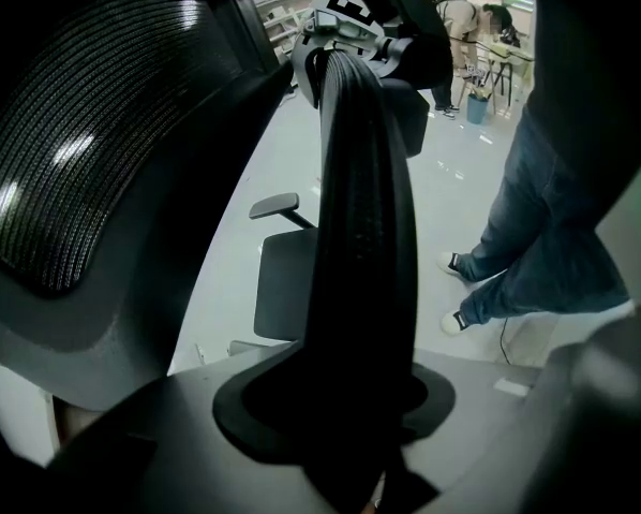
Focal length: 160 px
Can you tell how far the surface at (442, 149) is from the camera? -> 1.12 metres
In terms of depth, which comes first from the camera: the surface at (243, 257) or the surface at (301, 156)? -> The surface at (243, 257)
Guess how far the surface at (237, 237) is from the lens. -> 1.71 metres
farther from camera: the surface at (423, 231) or the surface at (279, 291)? -> The surface at (423, 231)
Estimate how far from the lens the surface at (202, 320) is. -> 1.55 metres
Please compute the straight-line distance between the surface at (423, 231) and the surface at (442, 149). -> 0.93 metres
